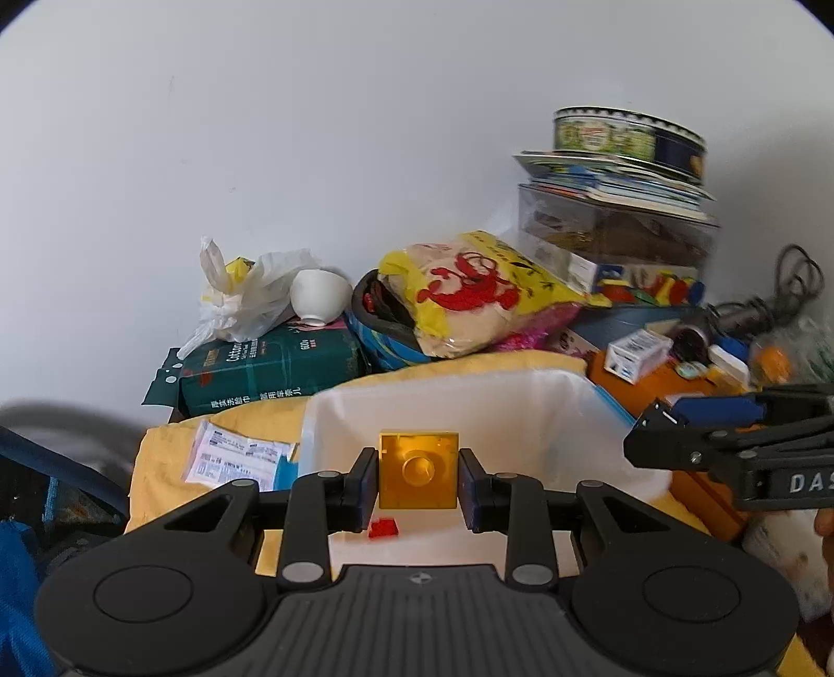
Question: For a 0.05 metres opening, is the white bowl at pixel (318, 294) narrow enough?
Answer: No

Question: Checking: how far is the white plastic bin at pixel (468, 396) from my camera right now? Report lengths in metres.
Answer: Somewhere near 0.38 metres.

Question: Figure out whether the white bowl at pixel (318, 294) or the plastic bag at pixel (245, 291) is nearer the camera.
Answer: The nearer one is the plastic bag.

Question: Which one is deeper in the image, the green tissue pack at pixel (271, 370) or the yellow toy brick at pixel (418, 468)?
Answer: That would be the green tissue pack.

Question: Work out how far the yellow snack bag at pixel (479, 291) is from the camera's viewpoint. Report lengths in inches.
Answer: 19 inches or so.

